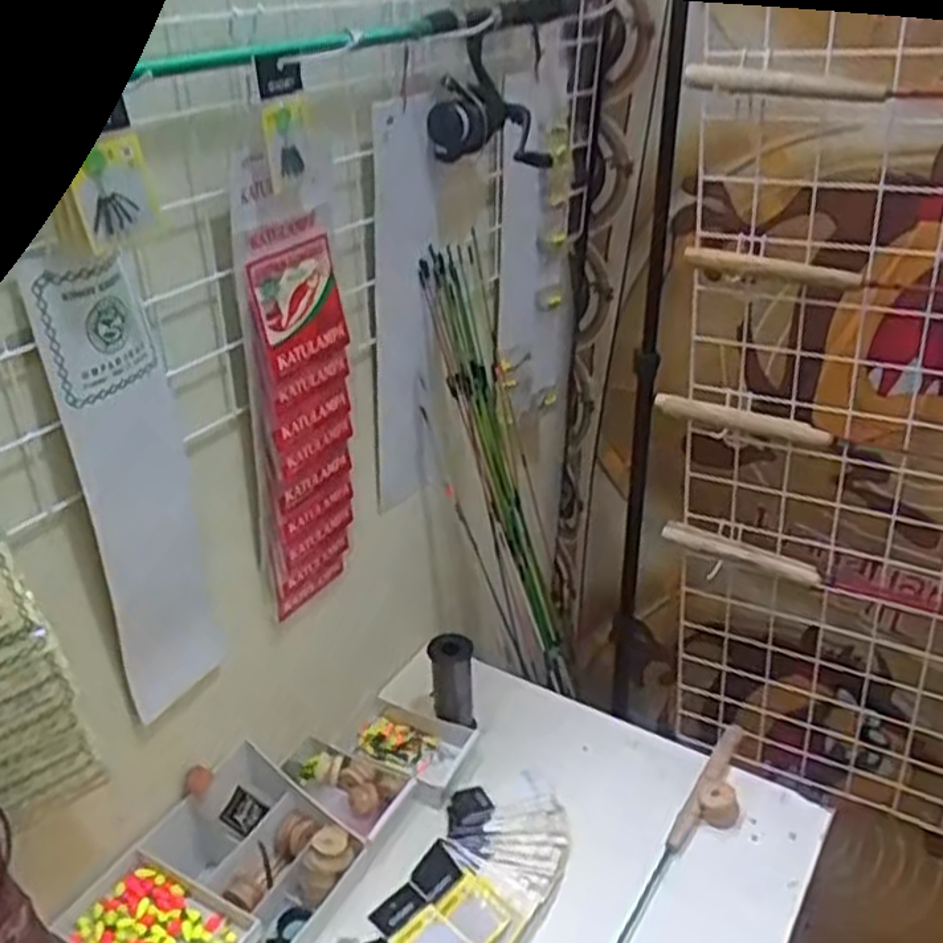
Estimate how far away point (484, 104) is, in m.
0.83
